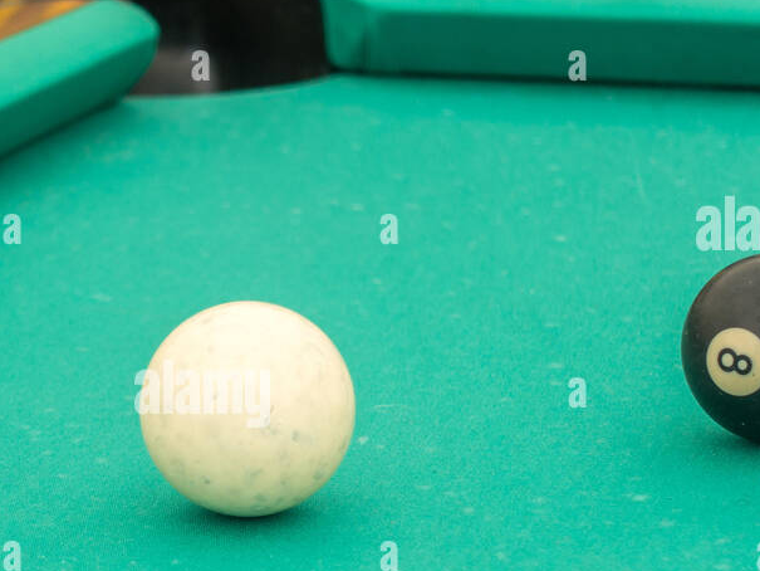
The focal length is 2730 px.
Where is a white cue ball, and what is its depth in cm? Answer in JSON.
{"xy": [246, 408], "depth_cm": 74.3}
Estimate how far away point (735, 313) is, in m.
0.792
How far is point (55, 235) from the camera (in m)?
0.995
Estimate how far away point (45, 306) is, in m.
0.925
